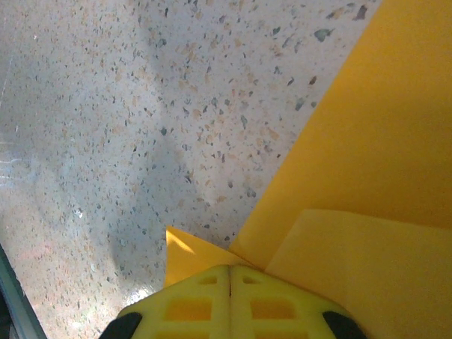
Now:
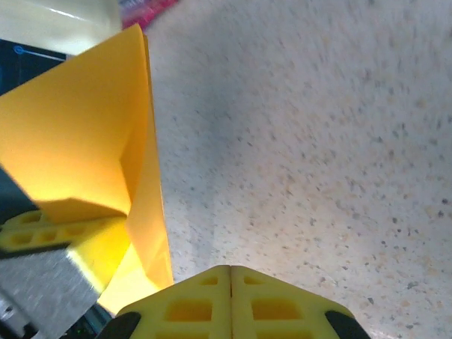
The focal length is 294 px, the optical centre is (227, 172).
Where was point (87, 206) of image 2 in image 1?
out of view
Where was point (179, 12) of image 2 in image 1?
out of view
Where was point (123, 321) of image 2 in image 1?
on the gripper
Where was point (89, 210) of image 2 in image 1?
out of view
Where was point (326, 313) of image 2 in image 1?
on the gripper
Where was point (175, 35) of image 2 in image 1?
out of view
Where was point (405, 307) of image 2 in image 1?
out of view
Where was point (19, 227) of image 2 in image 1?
out of view
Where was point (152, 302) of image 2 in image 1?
on the gripper
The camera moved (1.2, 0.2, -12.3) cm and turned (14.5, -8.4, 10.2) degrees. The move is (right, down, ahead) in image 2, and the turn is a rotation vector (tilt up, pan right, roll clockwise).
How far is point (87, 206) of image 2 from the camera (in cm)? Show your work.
In image 1: out of view, so can't triangulate
Estimated depth: about 15.6 cm
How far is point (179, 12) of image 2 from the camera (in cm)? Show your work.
In image 1: out of view, so can't triangulate
Estimated depth: about 28.4 cm
